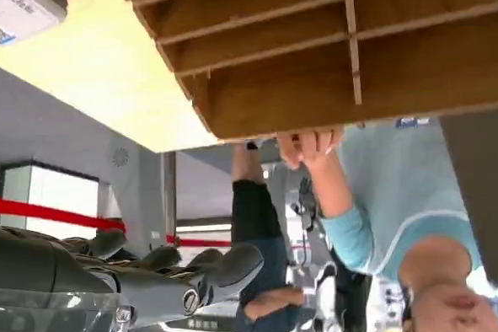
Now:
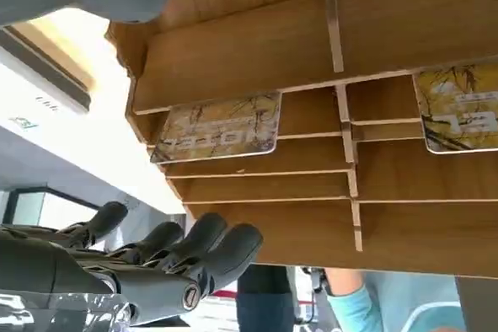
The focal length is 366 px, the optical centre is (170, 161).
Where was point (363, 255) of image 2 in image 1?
[362, 108]
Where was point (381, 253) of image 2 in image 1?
[381, 104]
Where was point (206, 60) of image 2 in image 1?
out of view
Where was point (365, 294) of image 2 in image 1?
[355, 213]
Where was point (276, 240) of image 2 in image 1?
[270, 112]
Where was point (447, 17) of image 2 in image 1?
out of view
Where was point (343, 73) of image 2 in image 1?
out of view
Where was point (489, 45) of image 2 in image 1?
out of view
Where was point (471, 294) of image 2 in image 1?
[464, 154]
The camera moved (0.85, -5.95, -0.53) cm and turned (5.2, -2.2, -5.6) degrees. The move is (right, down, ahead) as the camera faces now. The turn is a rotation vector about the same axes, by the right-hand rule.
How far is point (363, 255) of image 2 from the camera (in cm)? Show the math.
Same point in image 1: (362, 108)
Lens distortion: small
With the camera's turn undone = (362, 108) rotated by (-5.2, 2.2, 5.6) degrees = (382, 161)
Disparity in y = 161 - 255 = -94 px
Pixels from centre = 161 - 161 = 0 px
Depth = (focal length * move down - pixels from centre * move ahead) / disparity = (366 * (-5.95) - 0 * (-0.53)) / (-94) = (-2177.7 - 0) / (-94) = -2177.7 / (-94) = 23.2 cm
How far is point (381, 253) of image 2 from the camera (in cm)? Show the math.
Same point in image 1: (381, 104)
Lens distortion: small
With the camera's turn undone = (381, 104) rotated by (-5.2, 2.2, 5.6) degrees = (402, 158)
Disparity in y = 158 - 253 = -95 px
Pixels from centre = 158 - 161 = -3 px
Depth = (focal length * move down - pixels from centre * move ahead) / disparity = (366 * (-5.95) - (-3) * (-0.53)) / (-95) = (-2177.7 - 1.59) / (-95) = -2179.29 / (-95) = 22.9 cm
